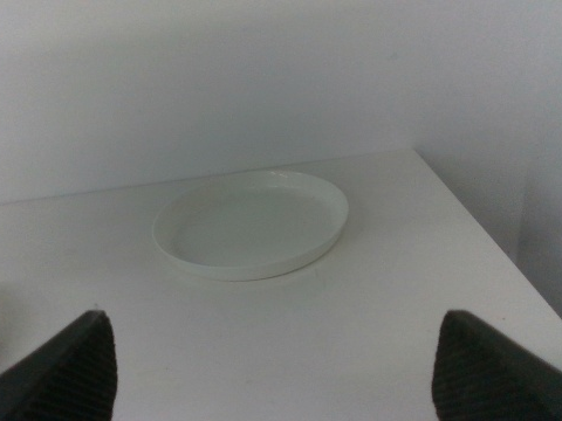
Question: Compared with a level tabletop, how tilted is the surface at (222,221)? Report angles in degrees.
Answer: 1°

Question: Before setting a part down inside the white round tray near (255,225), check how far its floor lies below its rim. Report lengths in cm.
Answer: 1.6 cm

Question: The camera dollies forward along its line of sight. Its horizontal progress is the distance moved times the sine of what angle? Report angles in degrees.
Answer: 61°

